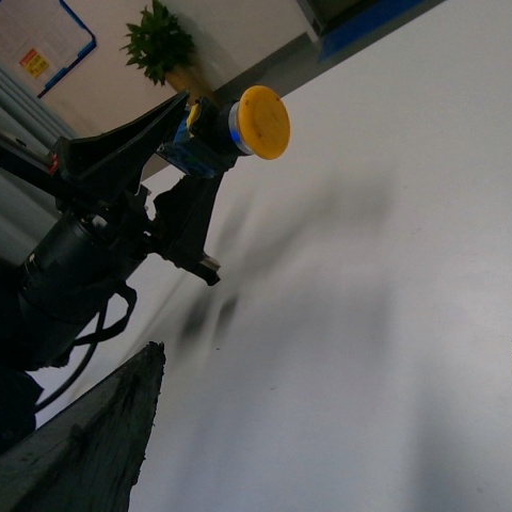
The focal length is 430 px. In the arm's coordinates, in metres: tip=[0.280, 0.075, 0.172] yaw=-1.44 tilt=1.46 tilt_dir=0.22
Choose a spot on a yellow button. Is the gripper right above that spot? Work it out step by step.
Yellow button: at (245, 125)
Spot straight below the gripper: (484, 506)
Offset right in the picture ≈ -0.027 m
Offset up in the picture ≈ 0.141 m
Picture right, in the arm's axes = (cos(yaw), sin(yaw)) = (cos(-1.44), sin(-1.44)) = (0.130, -0.991)
Picture up, in the arm's axes = (-sin(yaw), cos(yaw)) = (0.991, 0.130)
Move = offset right × picture right + offset up × picture up = -0.027 × (0.130, -0.991) + 0.141 × (0.991, 0.130) = (0.136, 0.045) m
New position = tip + move = (0.280, 0.075) + (0.136, 0.045) = (0.416, 0.120) m
Distance to move = √(0.136² + 0.045²) = 0.143 m
Lined up (within 0.02 m)? 0.143 ≥ 0.02, so no
